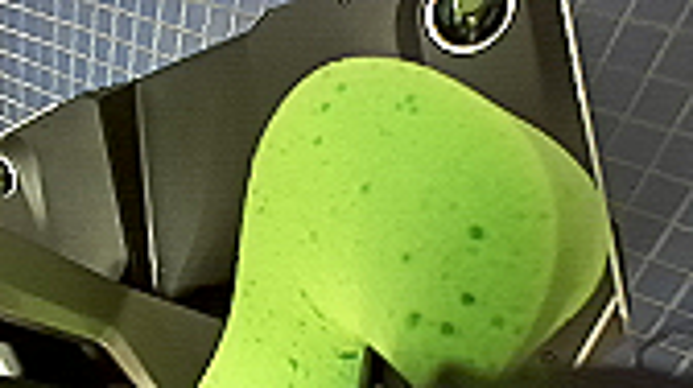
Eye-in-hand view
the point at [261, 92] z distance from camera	31 cm.
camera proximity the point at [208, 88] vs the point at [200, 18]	The point at [208, 88].
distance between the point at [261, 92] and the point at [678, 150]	49 cm.
